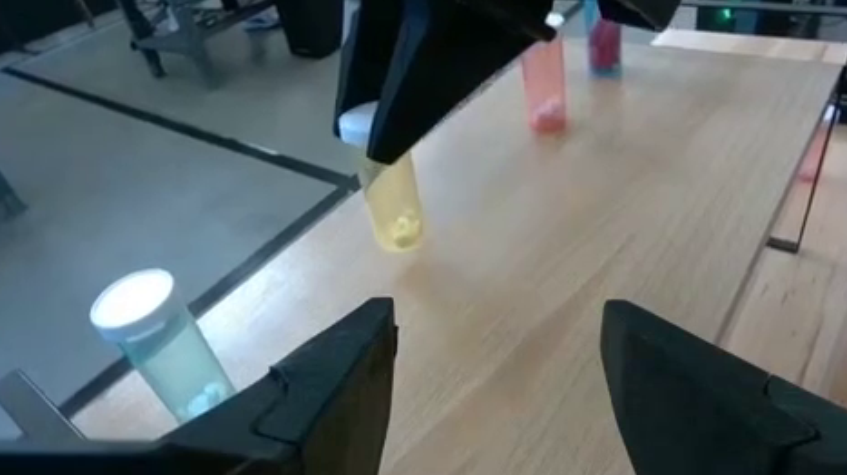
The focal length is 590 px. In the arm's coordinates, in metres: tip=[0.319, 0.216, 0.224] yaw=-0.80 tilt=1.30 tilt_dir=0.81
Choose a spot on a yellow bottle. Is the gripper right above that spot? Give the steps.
Yellow bottle: pixel (394, 202)
Where the gripper would land: below the picture
Offset right in the picture ≈ -0.045 m
Offset up in the picture ≈ 0.129 m
Picture right, in the arm's axes = (cos(yaw), sin(yaw)) = (cos(-0.80), sin(-0.80)) = (0.697, -0.717)
Picture up, in the arm's axes = (-sin(yaw), cos(yaw)) = (0.717, 0.697)
Move = offset right × picture right + offset up × picture up = -0.045 × (0.697, -0.717) + 0.129 × (0.717, 0.697) = (0.061, 0.122) m
Goal = tip + move = (0.319, 0.216) + (0.061, 0.122) = (0.380, 0.338) m
Length of the move = √(0.061² + 0.122²) = 0.136 m
Lined up (within 0.02 m)? 0.136 ≥ 0.02, so no
